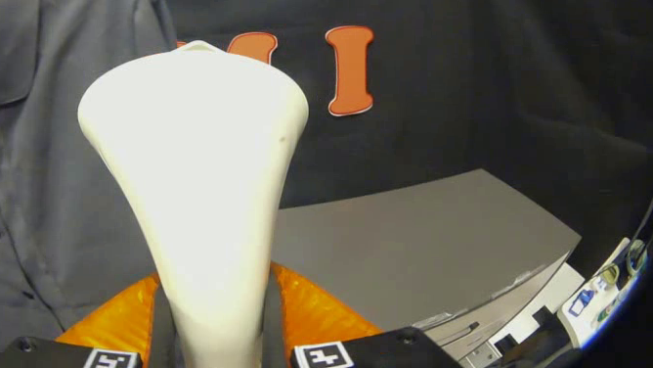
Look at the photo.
**The grey shirt at pixel 21,163 is how far from point 452,233?**
55.8 cm

**Give me the range from the camera to the garment steamer at pixel 197,163.**
10.3 cm

**How far does the grey table at pixel 423,244 lie from the point of view of this shot?**
46.6 cm

**Tell me the distance between the garment steamer at pixel 197,163 and the grey table at pixel 423,244.**
42.8 cm

**Which is farther from the spot the photo was taken from, point 206,157 or the grey shirt at pixel 21,163?**
The grey shirt at pixel 21,163

